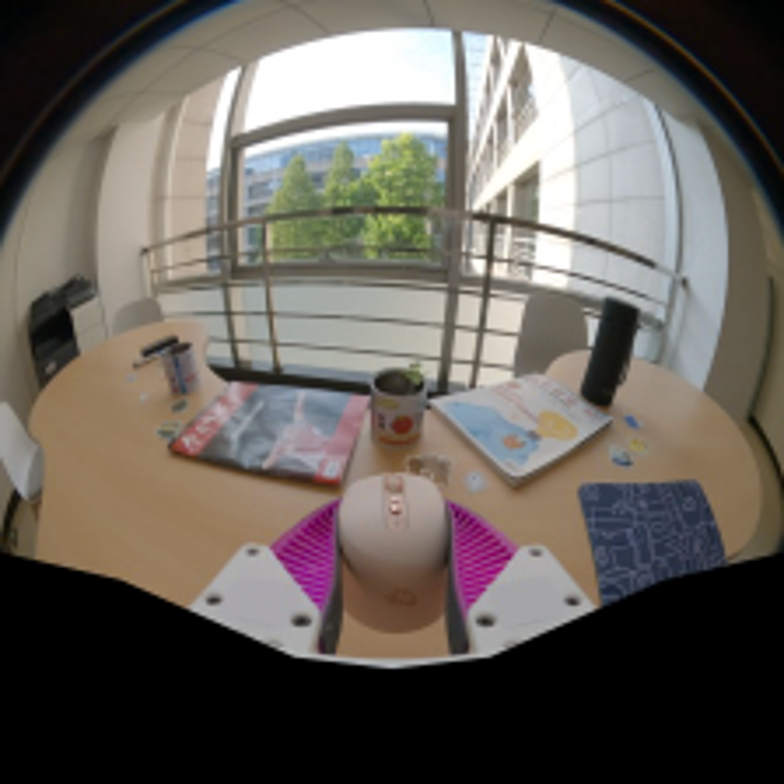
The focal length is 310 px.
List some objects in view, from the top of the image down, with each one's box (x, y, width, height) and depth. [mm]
1. white chair: [514, 294, 74, 80], 1172 mm
2. black cylindrical speaker: [581, 298, 59, 108], 448 mm
3. patterned pen cup: [161, 343, 39, 53], 478 mm
4. red and black magazine: [168, 382, 200, 101], 417 mm
5. small sticker: [158, 420, 24, 21], 410 mm
6. small sticker: [630, 438, 21, 17], 402 mm
7. small sticker: [609, 444, 25, 22], 391 mm
8. small sticker: [402, 455, 50, 31], 381 mm
9. small sticker: [466, 472, 20, 22], 358 mm

